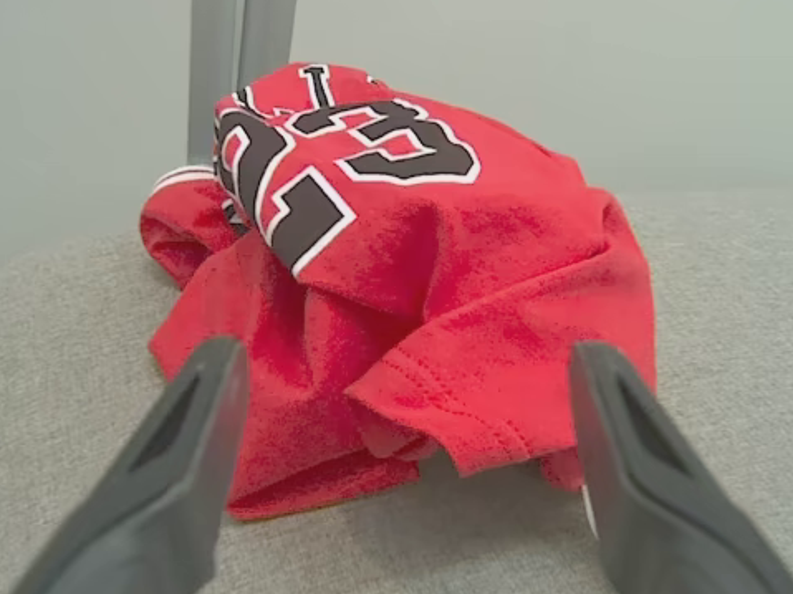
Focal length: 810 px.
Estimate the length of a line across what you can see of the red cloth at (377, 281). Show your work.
Physical size ~ 15.6 cm
Edges: (178, 300), (643, 257)
Size in pixels = sqrt((643 - 178)**2 + (300 - 257)**2) = 467 px
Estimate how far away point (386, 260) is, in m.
0.22
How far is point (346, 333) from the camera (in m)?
0.22
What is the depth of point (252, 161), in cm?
24.8
